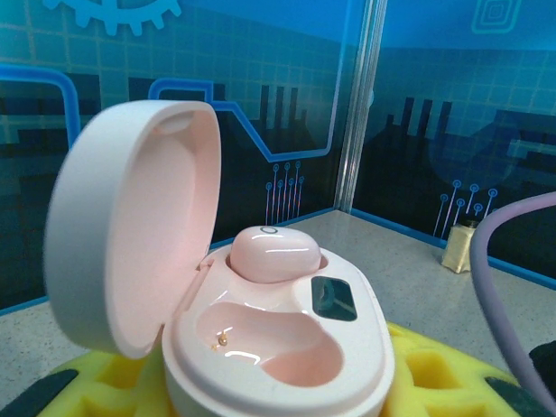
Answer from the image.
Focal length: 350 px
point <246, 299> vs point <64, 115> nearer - point <246, 299>
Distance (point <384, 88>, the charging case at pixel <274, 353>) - 899 millimeters
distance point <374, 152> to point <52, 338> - 782 millimeters
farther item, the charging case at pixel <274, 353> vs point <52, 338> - point <52, 338>
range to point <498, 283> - 634 millimeters
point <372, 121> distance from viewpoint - 899 millimeters
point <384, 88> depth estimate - 862 millimeters
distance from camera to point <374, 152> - 914 millimeters
